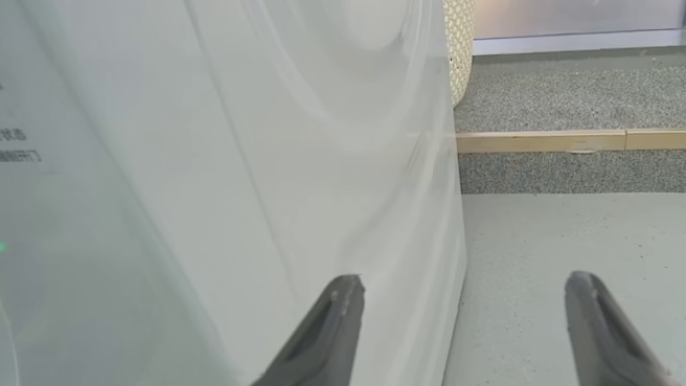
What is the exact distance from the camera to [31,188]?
16.7cm

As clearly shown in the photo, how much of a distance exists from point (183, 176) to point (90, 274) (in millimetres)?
45

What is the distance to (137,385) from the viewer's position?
22.0 cm

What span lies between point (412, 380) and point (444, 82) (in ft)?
0.977

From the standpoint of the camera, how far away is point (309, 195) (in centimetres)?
25.0

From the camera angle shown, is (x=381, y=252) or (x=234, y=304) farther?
(x=381, y=252)

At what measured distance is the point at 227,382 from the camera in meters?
0.201

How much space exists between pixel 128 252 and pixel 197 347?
43mm

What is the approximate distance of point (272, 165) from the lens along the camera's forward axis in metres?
0.221

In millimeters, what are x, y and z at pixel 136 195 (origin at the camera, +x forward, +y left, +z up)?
(159, 56, -1)

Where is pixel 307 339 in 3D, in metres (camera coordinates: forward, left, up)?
(0.091, 0.006, -0.025)

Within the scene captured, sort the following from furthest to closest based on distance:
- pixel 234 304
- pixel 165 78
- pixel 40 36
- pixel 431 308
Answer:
pixel 431 308
pixel 234 304
pixel 165 78
pixel 40 36

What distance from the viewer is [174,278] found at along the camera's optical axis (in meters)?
0.174

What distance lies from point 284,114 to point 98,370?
0.124 m

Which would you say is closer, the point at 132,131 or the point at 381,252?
the point at 132,131

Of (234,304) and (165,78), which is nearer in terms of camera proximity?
(165,78)

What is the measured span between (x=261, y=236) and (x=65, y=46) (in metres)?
0.098

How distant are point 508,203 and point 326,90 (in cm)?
62.4

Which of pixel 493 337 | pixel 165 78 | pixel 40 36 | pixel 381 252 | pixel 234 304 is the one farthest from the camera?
pixel 493 337

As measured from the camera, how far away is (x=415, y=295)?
0.439 m

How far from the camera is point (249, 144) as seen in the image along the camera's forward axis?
0.205 metres

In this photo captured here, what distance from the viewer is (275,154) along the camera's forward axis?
22.3cm

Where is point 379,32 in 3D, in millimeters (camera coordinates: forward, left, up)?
(340, -23, 103)
